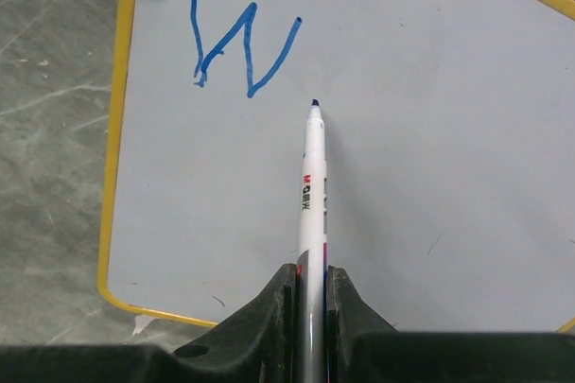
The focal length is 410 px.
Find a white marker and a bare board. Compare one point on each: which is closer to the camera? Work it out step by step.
White marker: pixel (313, 198), depth ≈ 14.7 cm
Bare board: pixel (490, 171), depth ≈ 22.3 cm
Comparison: 14.7 < 22.3
Closer to the camera: white marker
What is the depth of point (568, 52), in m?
0.179
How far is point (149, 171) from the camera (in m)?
0.205
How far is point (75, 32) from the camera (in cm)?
32.4
